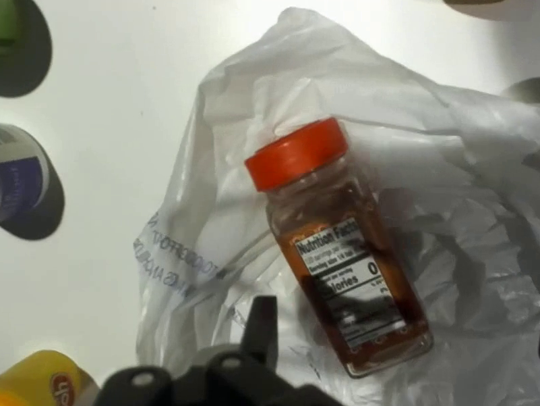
Lengthwise, the red cap at <314, 146> comes in at around 40 millimeters.
Measured from the camera, the red cap at <314, 146> is 188 millimeters away.
The red cap at <314, 146> is approximately 16 millimeters in width.
